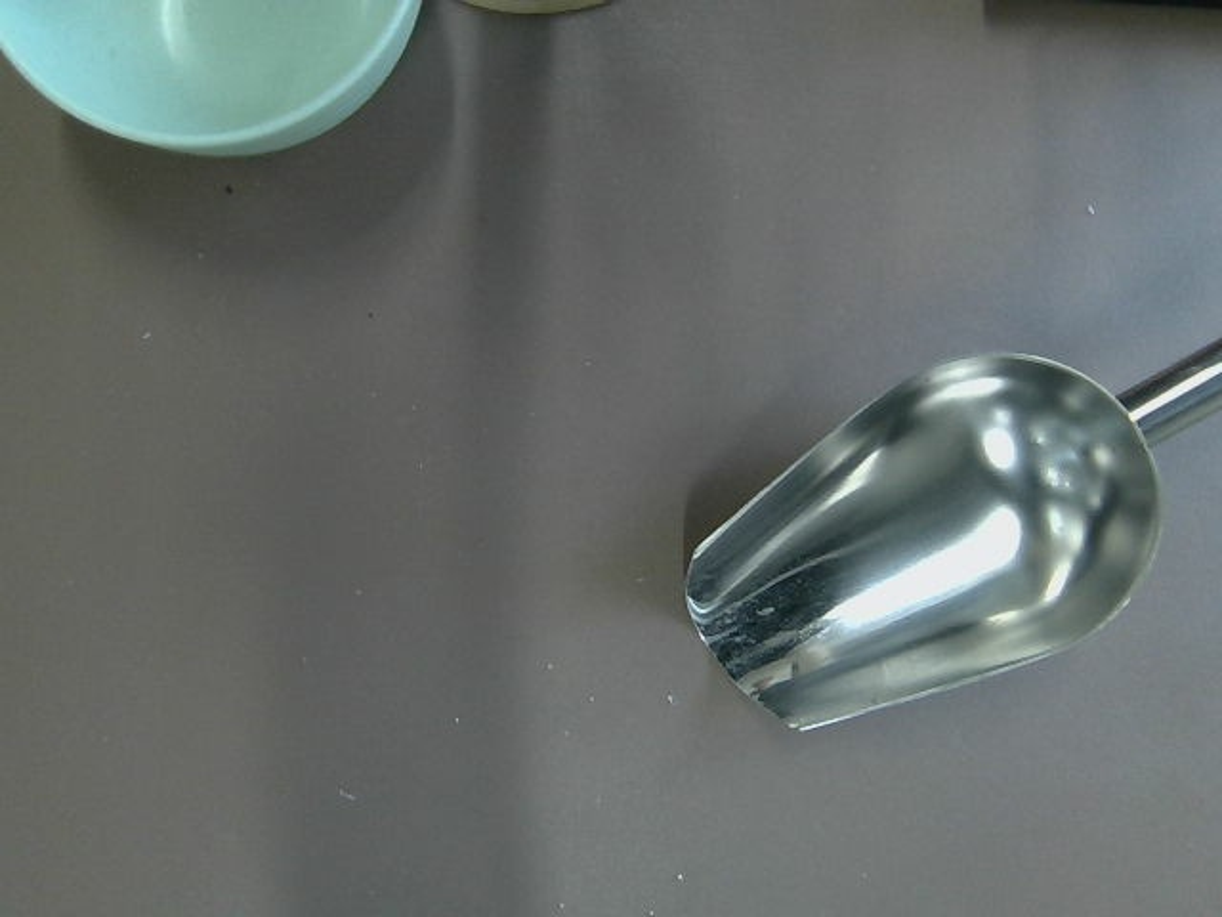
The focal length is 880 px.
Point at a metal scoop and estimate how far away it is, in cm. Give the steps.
Location: (936, 537)
Edge pixels: (690, 612), (1152, 458)
Size in pixels = sqrt((1152 - 690)^2 + (612 - 458)^2) = 487 px
Physical size ≈ 14.9 cm
Depth = focal length * physical size / size in pixels = 880 * 14.9 / 487 = 26.9 cm
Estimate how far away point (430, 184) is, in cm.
30.6
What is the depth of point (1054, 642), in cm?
27.2
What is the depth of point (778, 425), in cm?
30.7
